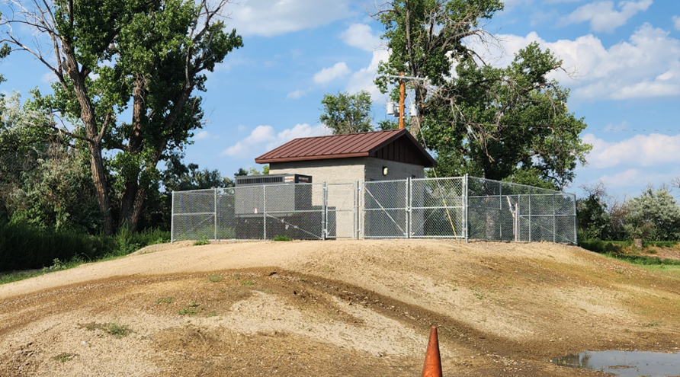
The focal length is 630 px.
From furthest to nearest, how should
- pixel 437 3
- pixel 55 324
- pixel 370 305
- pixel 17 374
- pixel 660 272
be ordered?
pixel 437 3
pixel 660 272
pixel 370 305
pixel 55 324
pixel 17 374

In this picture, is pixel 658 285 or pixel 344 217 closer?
pixel 658 285

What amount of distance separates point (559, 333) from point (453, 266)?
3806 mm

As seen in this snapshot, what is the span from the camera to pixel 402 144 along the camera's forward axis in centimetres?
2586

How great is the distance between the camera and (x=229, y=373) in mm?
7520

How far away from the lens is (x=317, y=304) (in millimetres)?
10648

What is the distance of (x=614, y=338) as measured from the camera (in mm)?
11133

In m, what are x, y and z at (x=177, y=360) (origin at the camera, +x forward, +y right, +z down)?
(7.85, -2.04, 2.16)

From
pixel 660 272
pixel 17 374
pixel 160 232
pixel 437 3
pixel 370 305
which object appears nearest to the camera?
pixel 17 374

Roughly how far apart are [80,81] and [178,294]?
66.8ft

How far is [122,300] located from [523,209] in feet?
56.9

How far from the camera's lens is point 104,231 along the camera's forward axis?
2827 centimetres

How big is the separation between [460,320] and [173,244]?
43.2ft

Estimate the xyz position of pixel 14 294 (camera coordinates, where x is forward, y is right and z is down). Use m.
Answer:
(13.89, -7.21, 2.35)

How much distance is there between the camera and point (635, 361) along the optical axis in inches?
364

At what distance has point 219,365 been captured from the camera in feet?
25.5

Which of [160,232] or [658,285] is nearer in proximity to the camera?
[658,285]

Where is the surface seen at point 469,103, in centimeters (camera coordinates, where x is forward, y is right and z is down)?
(3469, 716, -469)

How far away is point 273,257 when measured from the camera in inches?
563

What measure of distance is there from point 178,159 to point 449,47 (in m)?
15.7

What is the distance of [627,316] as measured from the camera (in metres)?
13.3

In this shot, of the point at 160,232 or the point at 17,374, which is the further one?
the point at 160,232

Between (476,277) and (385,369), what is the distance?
22.2ft
